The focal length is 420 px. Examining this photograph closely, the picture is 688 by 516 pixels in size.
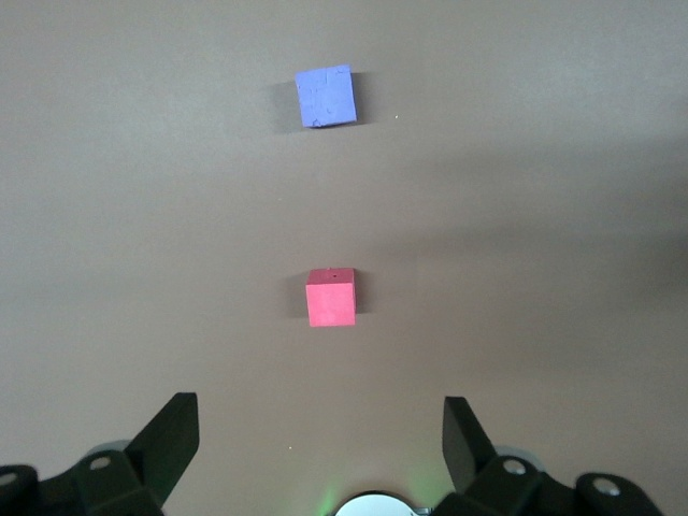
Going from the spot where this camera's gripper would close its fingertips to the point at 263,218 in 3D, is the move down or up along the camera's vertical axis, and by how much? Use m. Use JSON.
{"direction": "up", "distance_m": 0.122}

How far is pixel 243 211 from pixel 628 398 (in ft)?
2.099

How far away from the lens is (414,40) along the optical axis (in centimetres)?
49.5

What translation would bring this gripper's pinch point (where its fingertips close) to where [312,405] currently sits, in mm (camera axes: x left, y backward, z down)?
(45, -489, 163)

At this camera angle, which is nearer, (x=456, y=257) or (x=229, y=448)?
(x=456, y=257)

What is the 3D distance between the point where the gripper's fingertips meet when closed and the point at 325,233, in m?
0.418

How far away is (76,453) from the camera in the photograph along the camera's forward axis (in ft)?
2.272

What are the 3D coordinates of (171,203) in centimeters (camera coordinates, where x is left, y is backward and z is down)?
(23.8, -56.2, -8.0)

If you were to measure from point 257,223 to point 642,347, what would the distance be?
0.586 m

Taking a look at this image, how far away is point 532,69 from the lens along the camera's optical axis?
0.501 metres

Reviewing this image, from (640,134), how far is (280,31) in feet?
1.525

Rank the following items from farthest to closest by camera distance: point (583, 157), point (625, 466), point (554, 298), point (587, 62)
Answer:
point (625, 466)
point (554, 298)
point (583, 157)
point (587, 62)

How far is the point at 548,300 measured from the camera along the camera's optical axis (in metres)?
0.590

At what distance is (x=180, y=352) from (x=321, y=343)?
0.217 metres

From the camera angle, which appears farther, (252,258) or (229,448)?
(229,448)

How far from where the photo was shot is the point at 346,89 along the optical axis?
1.502 ft

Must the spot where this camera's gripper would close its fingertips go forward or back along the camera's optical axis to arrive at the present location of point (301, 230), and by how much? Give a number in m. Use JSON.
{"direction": "forward", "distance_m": 0.404}

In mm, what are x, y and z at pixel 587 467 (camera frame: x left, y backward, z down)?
(-393, -675, 335)

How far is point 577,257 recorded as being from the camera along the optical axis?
57.0 cm

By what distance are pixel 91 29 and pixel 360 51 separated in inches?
12.84

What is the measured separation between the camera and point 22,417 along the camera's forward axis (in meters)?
0.673

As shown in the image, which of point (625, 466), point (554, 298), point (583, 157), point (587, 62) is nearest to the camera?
point (587, 62)

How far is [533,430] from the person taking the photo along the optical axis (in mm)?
657

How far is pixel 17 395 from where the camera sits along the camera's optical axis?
66.0cm

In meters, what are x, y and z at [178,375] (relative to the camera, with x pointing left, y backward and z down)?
(0.261, -0.643, 0.175)

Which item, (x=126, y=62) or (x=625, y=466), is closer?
(x=126, y=62)

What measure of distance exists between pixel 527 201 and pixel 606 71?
0.176 metres
